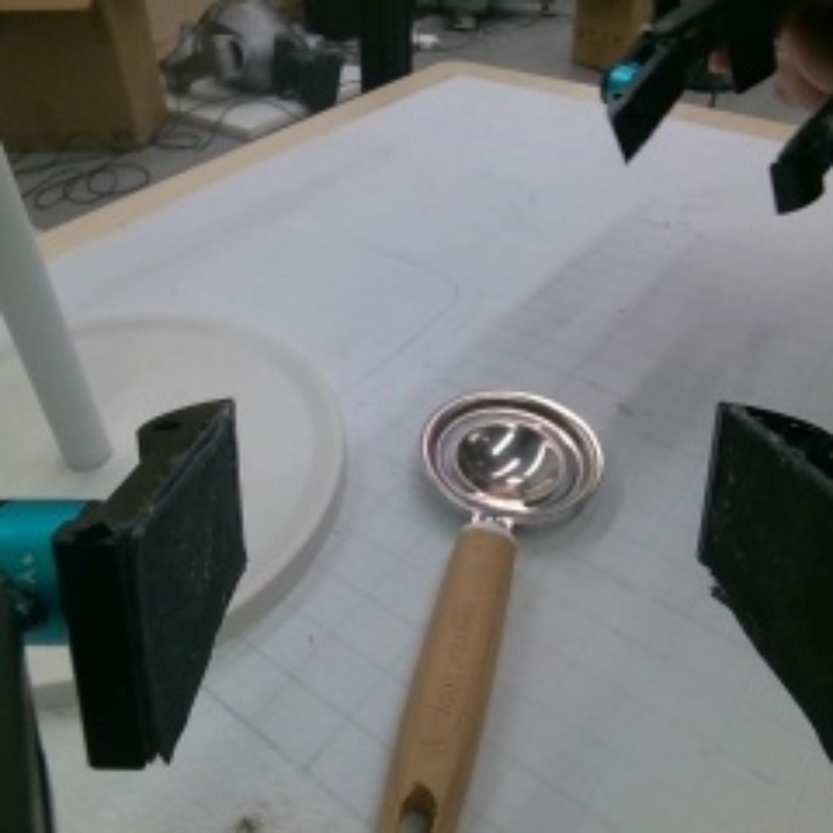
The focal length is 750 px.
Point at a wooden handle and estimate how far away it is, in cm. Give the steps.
Pixel: (442, 723)
Opposite edges: (417, 673), (488, 691)
Apparent span = √((488 − 417)² + (691 − 673)²) = 73 px
Physical span ≈ 2.2 cm
Distance from the camera = focal length × physical span / apparent span = 750 × 2.2 / 73 = 22.6 cm
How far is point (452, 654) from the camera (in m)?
0.225
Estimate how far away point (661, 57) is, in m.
0.277
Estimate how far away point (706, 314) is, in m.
0.403
